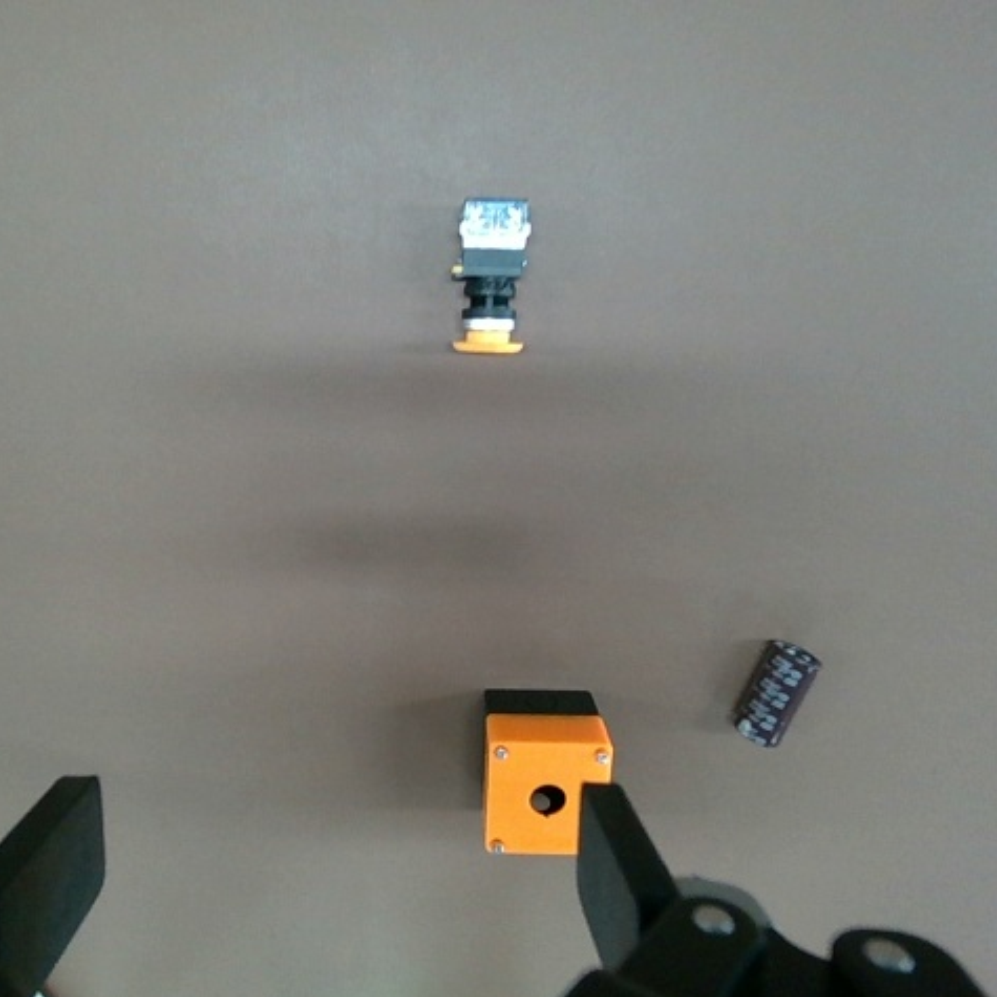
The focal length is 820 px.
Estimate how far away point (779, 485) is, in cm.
48.7
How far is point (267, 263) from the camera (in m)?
0.460
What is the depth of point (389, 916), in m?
0.590
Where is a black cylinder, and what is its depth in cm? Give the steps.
Location: (775, 691)
Edges: (751, 739), (797, 647)
Span in pixels = √((797 − 751)² + (739 − 647)²) = 103 px
Actual span ≈ 6.5 cm
Distance = focal length × actual span ÷ span in pixels = 820 × 6.5 ÷ 103 = 51.7 cm
